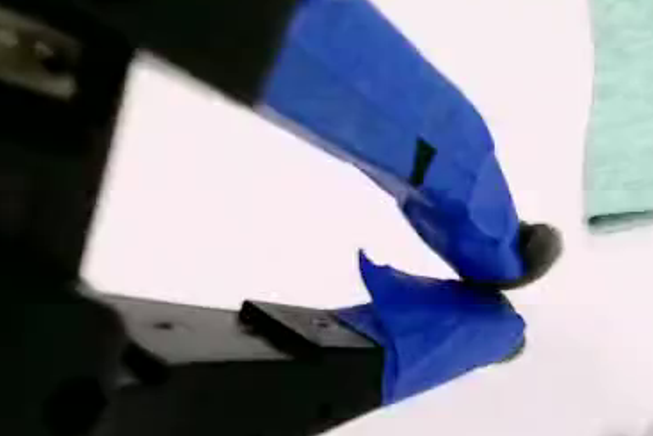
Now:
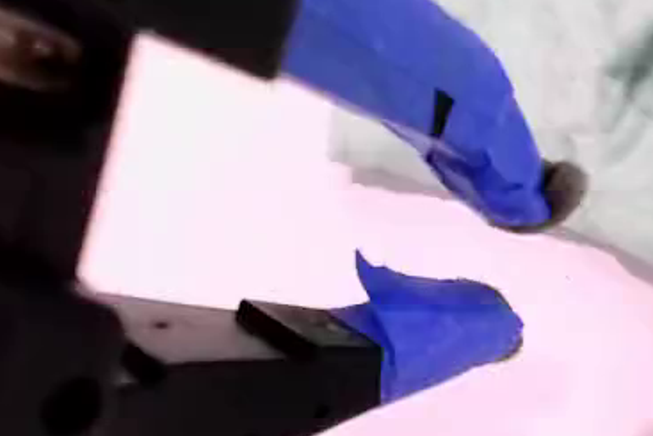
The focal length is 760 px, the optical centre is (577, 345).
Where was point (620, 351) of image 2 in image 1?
out of view
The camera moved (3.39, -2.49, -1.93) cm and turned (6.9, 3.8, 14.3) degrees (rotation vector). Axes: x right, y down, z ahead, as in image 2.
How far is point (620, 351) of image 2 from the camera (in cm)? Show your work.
Same point in image 1: out of view, so can't triangulate
Depth ≈ 19.5 cm
